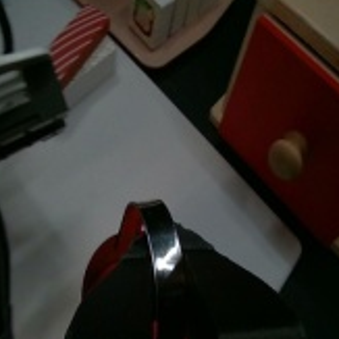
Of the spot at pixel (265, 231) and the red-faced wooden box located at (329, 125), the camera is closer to the red-faced wooden box located at (329, 125).
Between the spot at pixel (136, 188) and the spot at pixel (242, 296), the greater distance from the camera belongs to the spot at pixel (136, 188).
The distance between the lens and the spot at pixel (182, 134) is 28.2 centimetres.
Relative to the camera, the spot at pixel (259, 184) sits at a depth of 27.6 centimetres.
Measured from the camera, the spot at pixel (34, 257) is 21.9 centimetres away.
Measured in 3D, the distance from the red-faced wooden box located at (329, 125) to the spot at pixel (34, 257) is 20.4 centimetres.
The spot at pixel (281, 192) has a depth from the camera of 25.9 centimetres.
